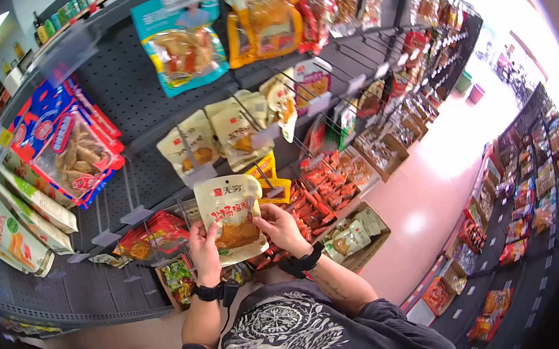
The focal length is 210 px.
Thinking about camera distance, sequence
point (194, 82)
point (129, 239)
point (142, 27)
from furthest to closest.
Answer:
1. point (129, 239)
2. point (194, 82)
3. point (142, 27)

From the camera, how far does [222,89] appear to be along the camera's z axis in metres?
0.462

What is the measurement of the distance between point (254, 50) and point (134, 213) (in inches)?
16.64

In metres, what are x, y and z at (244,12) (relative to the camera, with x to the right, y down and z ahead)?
(-0.062, -0.308, 0.296)

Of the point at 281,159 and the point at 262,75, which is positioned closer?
the point at 262,75

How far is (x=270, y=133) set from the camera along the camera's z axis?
0.607 metres

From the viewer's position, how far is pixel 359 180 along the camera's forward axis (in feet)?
4.899

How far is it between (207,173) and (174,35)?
0.881ft

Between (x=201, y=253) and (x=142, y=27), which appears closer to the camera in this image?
(x=142, y=27)

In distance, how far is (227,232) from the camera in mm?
436

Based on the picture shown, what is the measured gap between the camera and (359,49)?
637 millimetres

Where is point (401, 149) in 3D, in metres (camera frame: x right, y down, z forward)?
(1.029, -0.194, 1.501)

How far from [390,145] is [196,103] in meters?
1.636

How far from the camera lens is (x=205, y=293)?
355 mm

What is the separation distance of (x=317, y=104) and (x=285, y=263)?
353 millimetres

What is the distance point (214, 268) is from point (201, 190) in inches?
6.55

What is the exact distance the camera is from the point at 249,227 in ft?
1.461

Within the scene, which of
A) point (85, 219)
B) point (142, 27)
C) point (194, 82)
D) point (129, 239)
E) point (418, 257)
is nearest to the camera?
point (142, 27)

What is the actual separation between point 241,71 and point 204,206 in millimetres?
351

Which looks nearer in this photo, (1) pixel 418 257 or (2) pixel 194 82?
(2) pixel 194 82

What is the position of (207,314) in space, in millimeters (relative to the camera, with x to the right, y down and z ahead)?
(-153, 315, 357)

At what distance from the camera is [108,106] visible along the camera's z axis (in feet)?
1.008

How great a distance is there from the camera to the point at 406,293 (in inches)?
48.38
